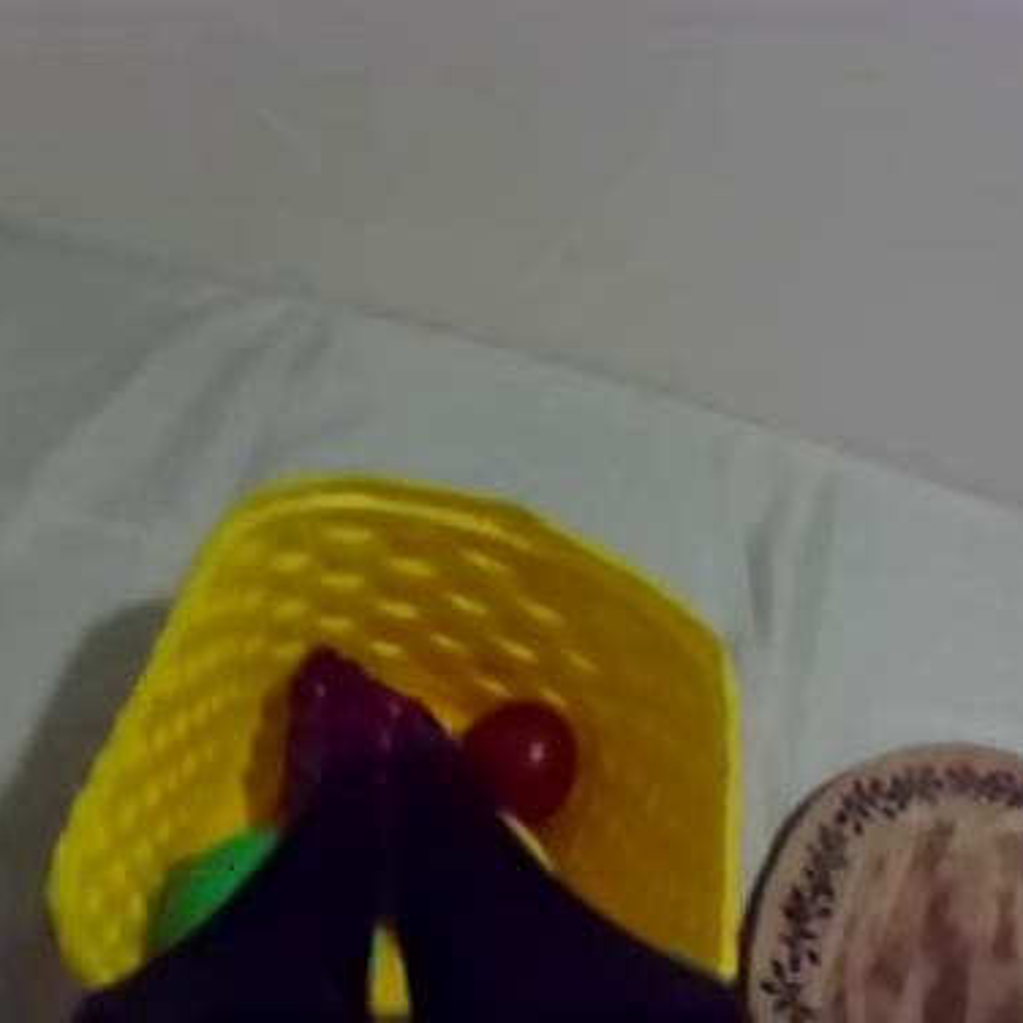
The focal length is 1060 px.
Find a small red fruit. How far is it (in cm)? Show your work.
Location: (526, 755)
Edges: (500, 706), (557, 808)
Apparent size = √((557 - 500)² + (808 - 706)²) = 117 px
Physical size ≈ 4.7 cm
Depth = focal length · physical size / apparent size = 1060 · 4.7 / 117 = 42.6 cm
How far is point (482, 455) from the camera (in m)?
0.563
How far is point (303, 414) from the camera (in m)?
0.564
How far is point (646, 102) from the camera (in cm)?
53.2
